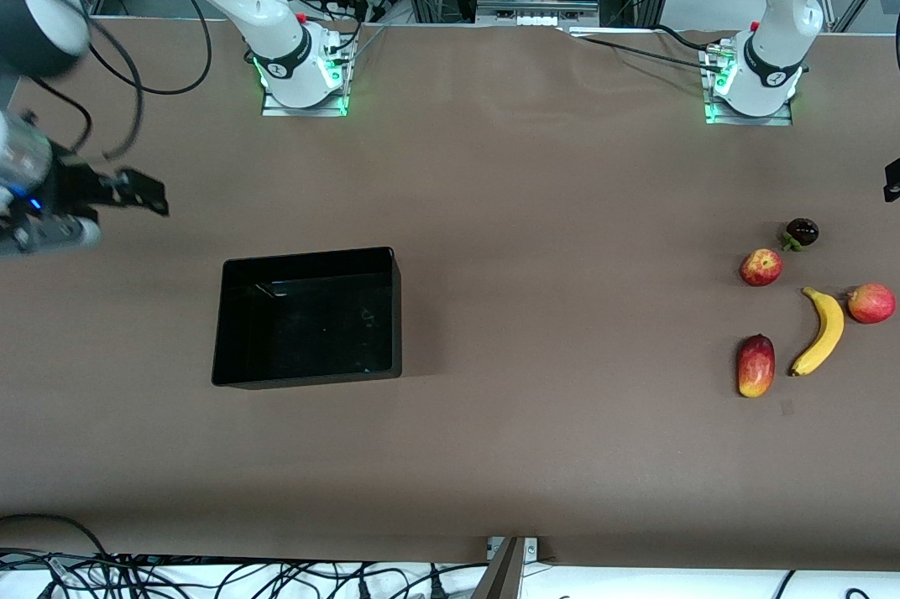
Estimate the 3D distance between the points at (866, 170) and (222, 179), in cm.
142.2
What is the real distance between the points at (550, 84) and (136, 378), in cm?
106.5
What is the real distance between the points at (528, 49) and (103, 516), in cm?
129.1
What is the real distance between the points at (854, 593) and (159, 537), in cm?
122.1
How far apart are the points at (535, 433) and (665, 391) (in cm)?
26.4
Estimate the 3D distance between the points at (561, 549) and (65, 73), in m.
0.915
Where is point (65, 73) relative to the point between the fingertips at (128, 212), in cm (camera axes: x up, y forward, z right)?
8.7, -24.1, 11.7
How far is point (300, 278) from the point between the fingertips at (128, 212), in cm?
39.9
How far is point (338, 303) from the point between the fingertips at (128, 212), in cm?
42.1
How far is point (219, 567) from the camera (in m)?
0.959
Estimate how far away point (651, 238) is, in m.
1.158
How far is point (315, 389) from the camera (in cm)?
105.1
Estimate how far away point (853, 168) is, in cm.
121.3
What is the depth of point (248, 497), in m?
0.993
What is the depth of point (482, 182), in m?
1.205
